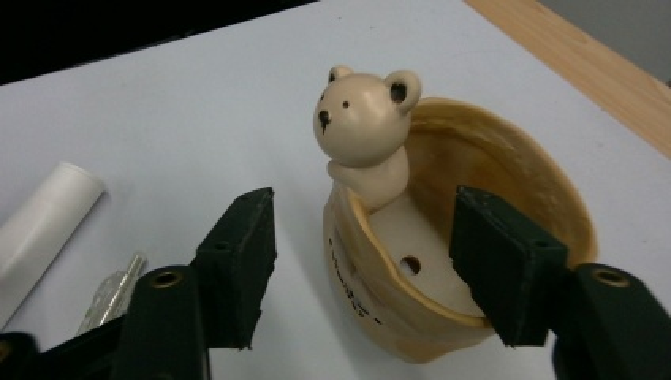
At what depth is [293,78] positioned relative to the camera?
0.242 meters

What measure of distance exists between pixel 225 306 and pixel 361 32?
0.254 metres

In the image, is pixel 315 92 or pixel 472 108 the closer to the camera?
pixel 472 108

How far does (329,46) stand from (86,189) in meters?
0.186

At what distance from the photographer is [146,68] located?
24.7cm

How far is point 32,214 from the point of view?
0.524 ft

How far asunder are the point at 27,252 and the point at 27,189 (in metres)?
0.058

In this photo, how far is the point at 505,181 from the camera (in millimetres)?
121

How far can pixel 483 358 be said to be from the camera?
0.147m

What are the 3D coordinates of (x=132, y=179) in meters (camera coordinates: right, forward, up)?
(-0.116, 0.196, 0.006)

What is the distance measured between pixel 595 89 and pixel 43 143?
388 millimetres

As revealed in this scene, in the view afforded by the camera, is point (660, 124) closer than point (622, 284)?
No

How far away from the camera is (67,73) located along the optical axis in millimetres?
244

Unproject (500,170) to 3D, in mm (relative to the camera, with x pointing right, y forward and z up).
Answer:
(60, 123, 7)

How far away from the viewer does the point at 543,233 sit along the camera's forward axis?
7.3 cm

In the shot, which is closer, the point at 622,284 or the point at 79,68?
the point at 622,284

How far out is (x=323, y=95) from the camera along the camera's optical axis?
9.5cm
